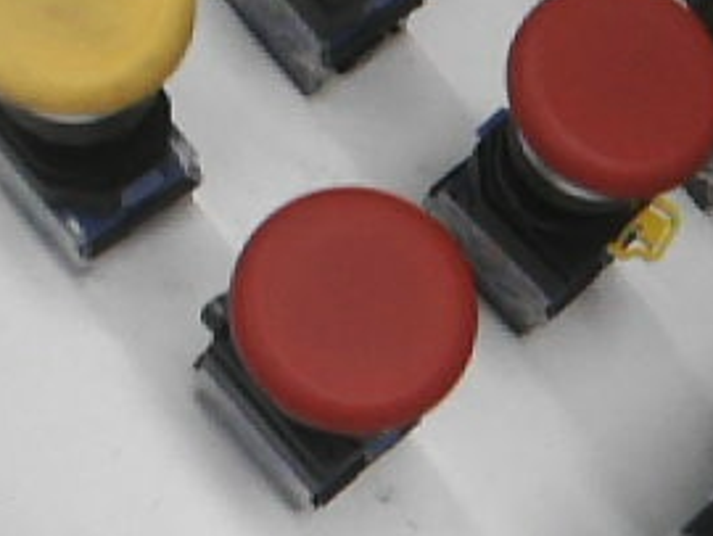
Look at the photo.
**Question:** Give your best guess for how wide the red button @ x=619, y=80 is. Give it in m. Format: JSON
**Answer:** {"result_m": 0.037}

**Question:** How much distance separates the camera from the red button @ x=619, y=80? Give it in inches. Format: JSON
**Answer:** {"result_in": 8.4}

